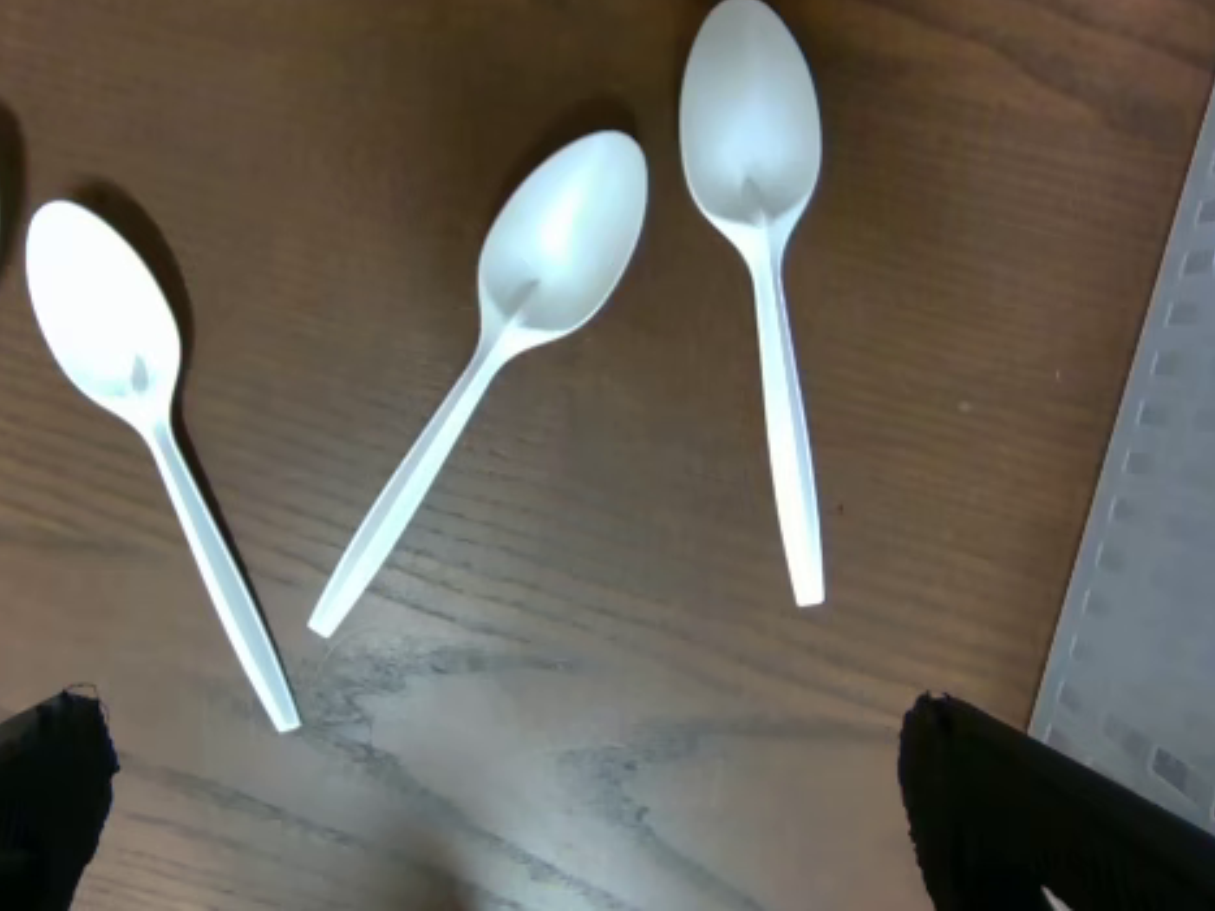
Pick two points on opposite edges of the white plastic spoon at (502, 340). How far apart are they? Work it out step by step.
Physical size ≈ 16.8 cm
Endpoints: (325, 637), (625, 137)
Size in pixels = sqrt((625 - 325)^2 + (637 - 137)^2) = 583 px
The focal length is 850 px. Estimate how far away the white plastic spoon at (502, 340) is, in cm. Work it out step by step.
Depth = focal length * physical size / size in pixels = 850 * 16.8 / 583 = 24.5 cm
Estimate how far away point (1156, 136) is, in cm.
23.0
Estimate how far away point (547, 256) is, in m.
0.23
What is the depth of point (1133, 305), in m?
0.23
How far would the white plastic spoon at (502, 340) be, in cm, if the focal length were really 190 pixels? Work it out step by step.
Depth = focal length * physical size / size in pixels = 190 * 16.8 / 583 = 5.5 cm
